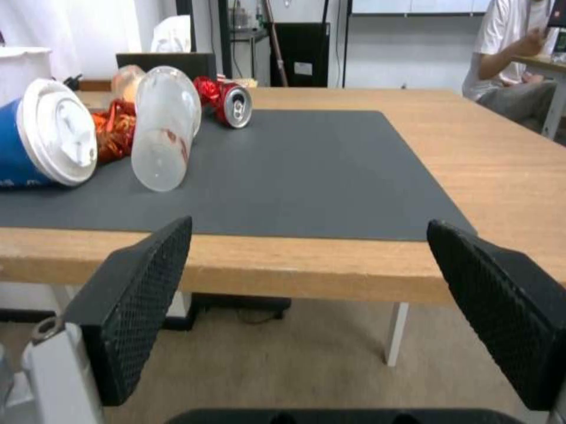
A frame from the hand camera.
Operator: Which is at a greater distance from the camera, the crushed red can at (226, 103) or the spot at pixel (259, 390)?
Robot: The spot at pixel (259, 390).
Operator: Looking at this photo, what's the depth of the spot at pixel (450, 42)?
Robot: 259.5 cm.
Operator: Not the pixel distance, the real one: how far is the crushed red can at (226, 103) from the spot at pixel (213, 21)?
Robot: 110.9 cm.
